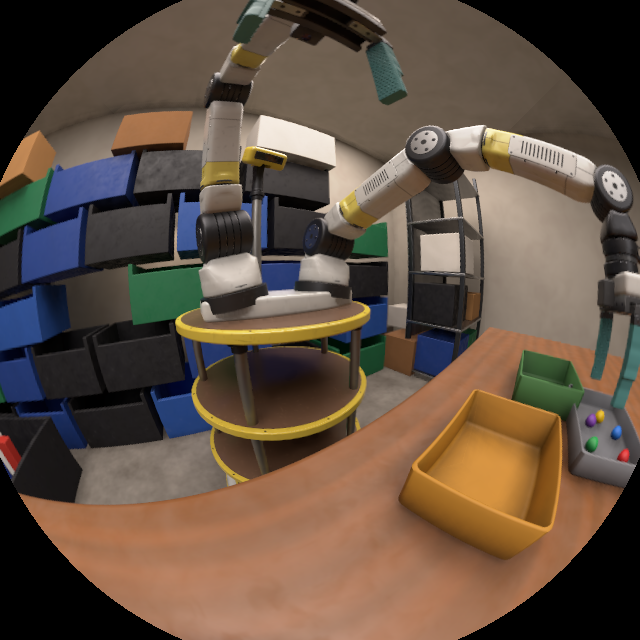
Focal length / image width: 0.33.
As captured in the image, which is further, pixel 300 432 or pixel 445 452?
pixel 300 432

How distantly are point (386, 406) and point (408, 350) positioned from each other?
680mm

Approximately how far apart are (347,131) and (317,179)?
1.881 m

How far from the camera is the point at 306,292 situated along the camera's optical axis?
525mm

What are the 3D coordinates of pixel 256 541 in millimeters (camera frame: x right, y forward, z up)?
(-49, 91, -171)

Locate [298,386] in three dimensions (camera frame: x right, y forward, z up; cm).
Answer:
(-6.3, 59.4, -19.6)

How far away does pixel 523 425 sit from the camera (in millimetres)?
141

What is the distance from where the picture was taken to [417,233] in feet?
6.145

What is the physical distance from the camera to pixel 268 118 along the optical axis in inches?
37.48

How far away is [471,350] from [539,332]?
260.8 cm

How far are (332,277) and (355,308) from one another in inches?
4.13

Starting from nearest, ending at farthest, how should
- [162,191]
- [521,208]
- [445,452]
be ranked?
[445,452] < [162,191] < [521,208]

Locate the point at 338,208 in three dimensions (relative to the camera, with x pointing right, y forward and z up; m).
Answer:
(0.048, 0.496, 0.292)

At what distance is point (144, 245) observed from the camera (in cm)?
81.5

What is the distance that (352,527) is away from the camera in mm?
108

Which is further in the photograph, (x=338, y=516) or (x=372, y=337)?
(x=372, y=337)

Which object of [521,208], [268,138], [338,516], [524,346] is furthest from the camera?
[521,208]

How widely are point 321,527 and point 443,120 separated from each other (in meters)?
3.494

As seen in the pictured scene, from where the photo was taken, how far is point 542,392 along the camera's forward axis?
0.562 feet

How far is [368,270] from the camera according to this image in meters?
1.796

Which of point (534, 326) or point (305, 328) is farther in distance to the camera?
point (534, 326)

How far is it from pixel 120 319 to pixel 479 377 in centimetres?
246.9

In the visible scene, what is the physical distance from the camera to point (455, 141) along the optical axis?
0.219 m
